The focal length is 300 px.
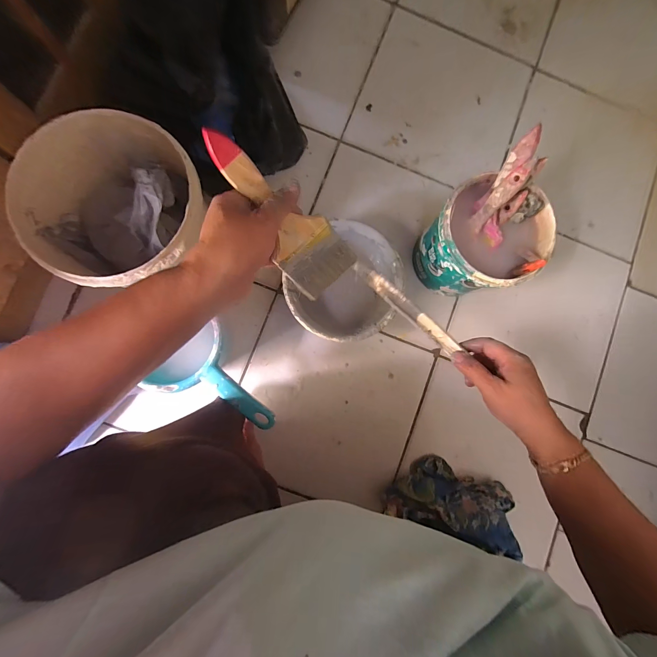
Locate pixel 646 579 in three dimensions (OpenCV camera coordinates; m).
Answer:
(0.265, 0.209, 0.250)

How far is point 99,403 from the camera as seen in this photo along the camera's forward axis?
21.9 cm

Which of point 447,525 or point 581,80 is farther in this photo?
point 581,80

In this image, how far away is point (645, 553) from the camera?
252 millimetres

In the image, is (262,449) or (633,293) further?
(633,293)

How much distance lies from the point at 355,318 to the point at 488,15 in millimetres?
664

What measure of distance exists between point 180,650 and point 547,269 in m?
0.695

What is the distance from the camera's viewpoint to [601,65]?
0.645 metres

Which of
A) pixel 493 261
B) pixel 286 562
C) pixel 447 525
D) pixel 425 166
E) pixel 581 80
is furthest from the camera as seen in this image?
pixel 581 80

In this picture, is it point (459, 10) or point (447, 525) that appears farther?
point (459, 10)

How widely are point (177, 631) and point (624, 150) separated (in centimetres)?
94.5

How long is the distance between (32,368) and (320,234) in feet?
0.800

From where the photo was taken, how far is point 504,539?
0.497 m

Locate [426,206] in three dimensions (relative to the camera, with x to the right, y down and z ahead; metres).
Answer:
(0.185, -0.229, 0.563)

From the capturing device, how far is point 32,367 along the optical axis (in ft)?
0.612

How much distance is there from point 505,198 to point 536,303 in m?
0.259

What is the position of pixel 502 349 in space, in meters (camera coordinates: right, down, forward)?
(0.198, 0.024, 0.342)

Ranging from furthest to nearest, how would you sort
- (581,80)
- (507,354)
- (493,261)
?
1. (581,80)
2. (493,261)
3. (507,354)

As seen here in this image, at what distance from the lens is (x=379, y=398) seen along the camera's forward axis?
54.4 centimetres

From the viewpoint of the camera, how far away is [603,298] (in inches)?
22.55

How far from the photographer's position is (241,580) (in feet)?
0.514

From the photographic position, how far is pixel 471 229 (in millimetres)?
438

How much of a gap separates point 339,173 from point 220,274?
444 mm
